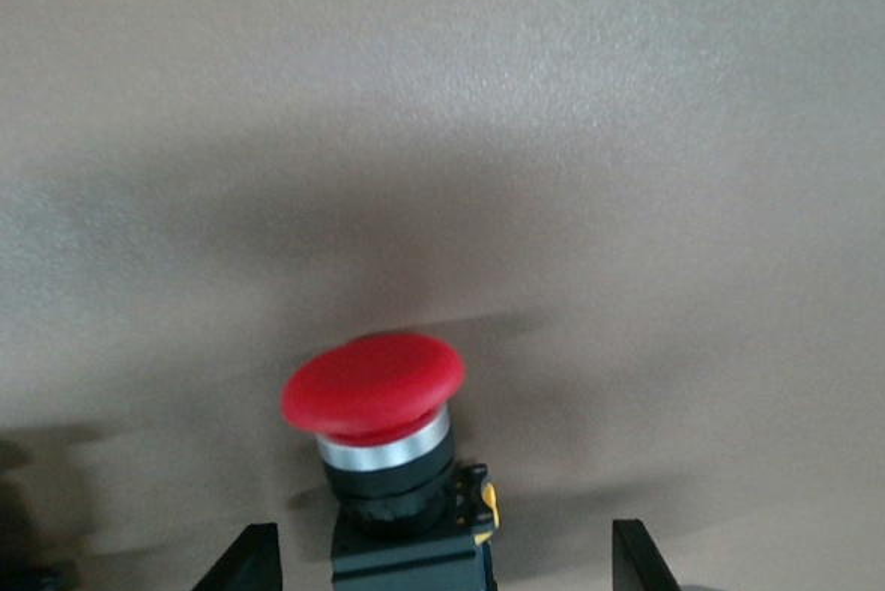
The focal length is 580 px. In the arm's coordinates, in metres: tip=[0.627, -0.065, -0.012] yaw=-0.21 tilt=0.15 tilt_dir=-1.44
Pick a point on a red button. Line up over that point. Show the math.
Red button: pixel (374, 394)
Spot straight below the gripper: (445, 533)
Offset right in the image ≈ -0.014 m
Offset up in the image ≈ 0.054 m
Image right, in the arm's axes = (cos(yaw), sin(yaw)) = (cos(-0.21), sin(-0.21)) = (0.978, -0.208)
Image up, in the arm's axes = (-sin(yaw), cos(yaw)) = (0.208, 0.978)
Move = offset right * image right + offset up * image up = -0.014 * (0.978, -0.208) + 0.054 * (0.208, 0.978) = (-0.002, 0.056) m
New position = tip + move = (0.627, -0.065) + (-0.002, 0.056) = (0.625, -0.009) m
Distance to move = sqrt((-0.002)^2 + 0.056^2) = 0.056 m
Lined up before moving (within 0.02 m)? 0.056 >= 0.02, so no
